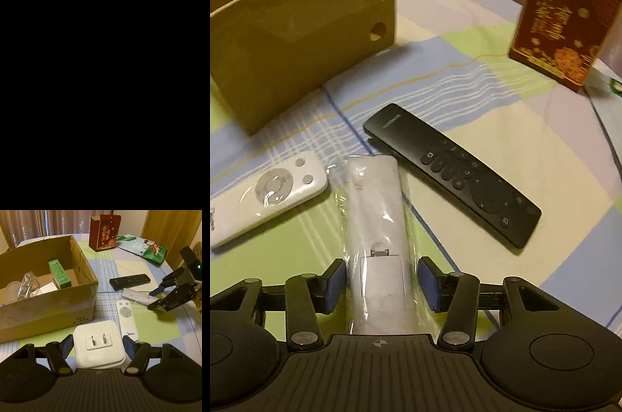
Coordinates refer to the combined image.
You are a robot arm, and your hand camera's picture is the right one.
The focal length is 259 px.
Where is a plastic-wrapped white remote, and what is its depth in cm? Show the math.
Pixel: (377, 226)
Opposite edges: (349, 245), (408, 243)
Size in pixels = sqrt((408 - 349)**2 + (245 - 243)**2) = 59 px
Physical size ~ 3.2 cm
Distance from the camera = focal length * physical size / size in pixels = 259 * 3.2 / 59 = 14.0 cm
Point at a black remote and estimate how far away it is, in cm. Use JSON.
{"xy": [453, 173], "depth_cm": 17.4}
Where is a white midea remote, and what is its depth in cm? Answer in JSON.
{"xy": [263, 198], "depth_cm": 17.2}
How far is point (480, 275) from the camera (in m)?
0.157
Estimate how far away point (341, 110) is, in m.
0.225
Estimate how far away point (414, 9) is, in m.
0.322
